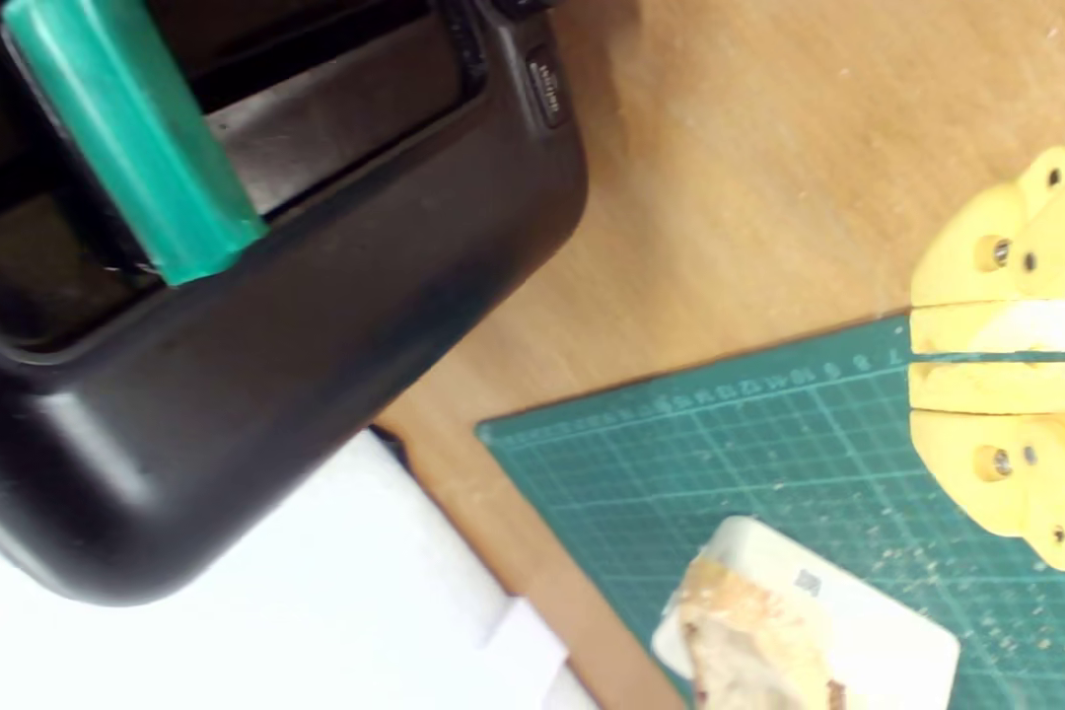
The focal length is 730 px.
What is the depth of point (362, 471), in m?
0.626
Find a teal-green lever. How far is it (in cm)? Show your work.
Pixel: (89, 50)
Edge pixels: (82, 155), (190, 90)
Apparent size = √((190 − 82)² + (155 − 90)²) = 126 px
Actual size ≈ 2.6 cm
Depth = focal length × actual size ÷ apparent size = 730 × 2.6 ÷ 126 = 15.1 cm
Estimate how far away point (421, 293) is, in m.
0.245
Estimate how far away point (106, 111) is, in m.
0.147
